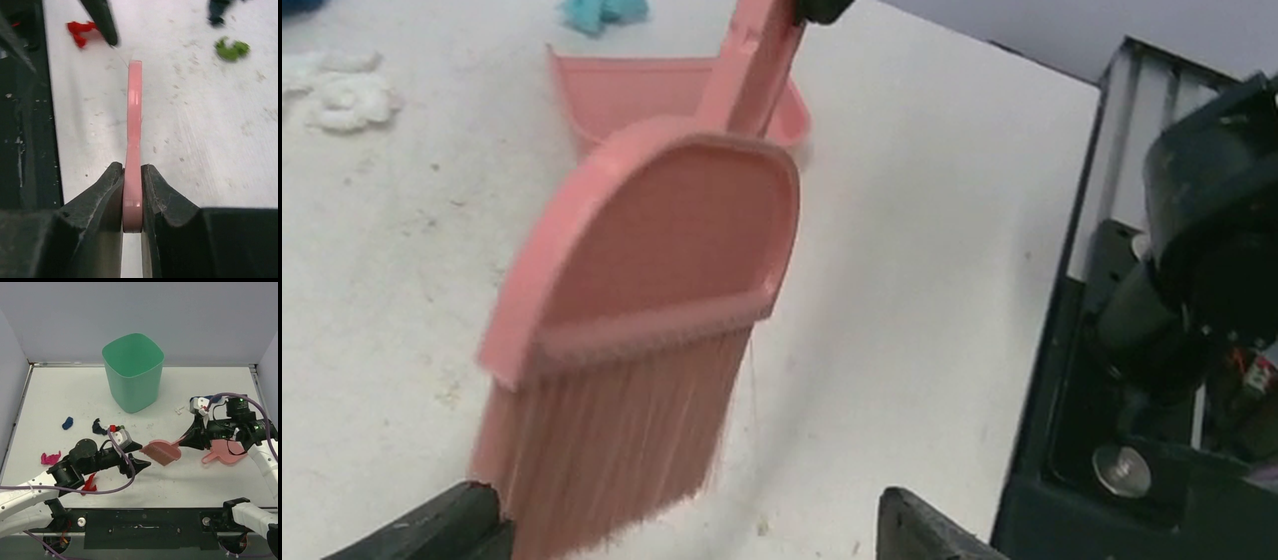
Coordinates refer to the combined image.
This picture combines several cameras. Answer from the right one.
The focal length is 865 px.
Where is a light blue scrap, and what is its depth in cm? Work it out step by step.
Pixel: (602, 1)
Endpoints: (560, 5), (646, 5)
Span in pixels = 646 − 560 = 86 px
Actual span ≈ 5.6 cm
Distance = focal length × actual span ÷ span in pixels = 865 × 5.6 ÷ 86 = 56.3 cm
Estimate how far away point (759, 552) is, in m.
0.376
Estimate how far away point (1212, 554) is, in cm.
41.0
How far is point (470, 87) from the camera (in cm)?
50.5
